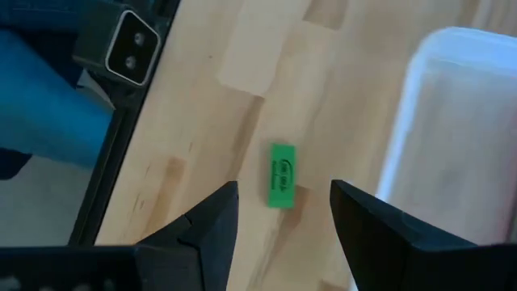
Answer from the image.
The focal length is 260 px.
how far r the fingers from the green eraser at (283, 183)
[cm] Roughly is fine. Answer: Roughly 9 cm.
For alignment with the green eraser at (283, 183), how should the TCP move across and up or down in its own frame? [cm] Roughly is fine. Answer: Right by 1 cm, then down by 4 cm.
